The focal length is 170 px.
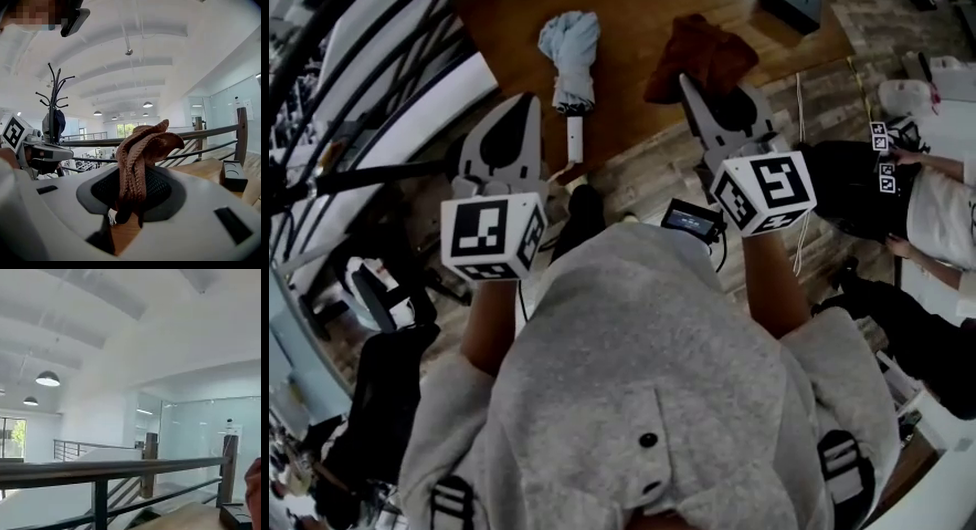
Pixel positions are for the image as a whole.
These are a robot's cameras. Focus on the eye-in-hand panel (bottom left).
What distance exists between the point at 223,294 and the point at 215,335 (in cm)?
79.8

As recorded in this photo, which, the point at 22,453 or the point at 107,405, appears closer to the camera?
the point at 107,405

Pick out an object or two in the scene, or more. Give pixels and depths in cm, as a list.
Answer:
- railing [41,474]: 51.7 cm

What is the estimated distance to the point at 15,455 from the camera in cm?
523.3

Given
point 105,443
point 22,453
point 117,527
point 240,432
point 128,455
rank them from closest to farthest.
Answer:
1. point 117,527
2. point 128,455
3. point 240,432
4. point 105,443
5. point 22,453

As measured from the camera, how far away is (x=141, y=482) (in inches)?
106.97

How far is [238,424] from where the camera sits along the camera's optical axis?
10.814ft

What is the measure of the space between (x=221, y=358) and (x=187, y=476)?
2886 millimetres

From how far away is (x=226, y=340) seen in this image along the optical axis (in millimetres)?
2076

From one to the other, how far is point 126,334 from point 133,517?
12.497 feet

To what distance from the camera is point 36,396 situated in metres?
5.891

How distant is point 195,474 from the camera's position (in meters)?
3.502

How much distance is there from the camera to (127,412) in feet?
12.909

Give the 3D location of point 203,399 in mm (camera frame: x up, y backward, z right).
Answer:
(73, -4051, 1788)

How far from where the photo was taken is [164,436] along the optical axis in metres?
4.749

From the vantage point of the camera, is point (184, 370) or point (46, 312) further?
point (46, 312)

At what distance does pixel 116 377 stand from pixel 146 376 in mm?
1029

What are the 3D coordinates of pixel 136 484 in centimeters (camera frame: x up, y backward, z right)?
(-139.4, -259.8, 5.9)
